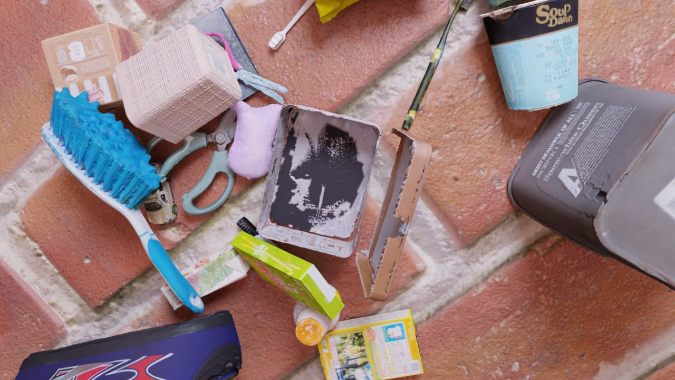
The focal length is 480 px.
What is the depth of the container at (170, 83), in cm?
58.4
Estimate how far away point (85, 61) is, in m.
0.598
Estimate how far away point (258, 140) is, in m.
0.629
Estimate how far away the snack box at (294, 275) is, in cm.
61.5
